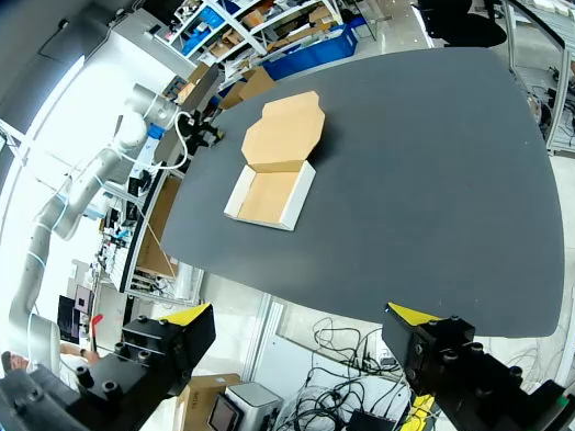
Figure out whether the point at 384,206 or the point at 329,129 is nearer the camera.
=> point at 384,206
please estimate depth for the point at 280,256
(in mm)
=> 453
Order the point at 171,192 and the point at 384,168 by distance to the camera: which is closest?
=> point at 384,168
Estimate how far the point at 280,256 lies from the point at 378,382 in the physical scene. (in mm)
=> 779
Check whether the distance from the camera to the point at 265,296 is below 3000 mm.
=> yes
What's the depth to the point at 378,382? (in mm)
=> 728
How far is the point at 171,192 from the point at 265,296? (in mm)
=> 1086
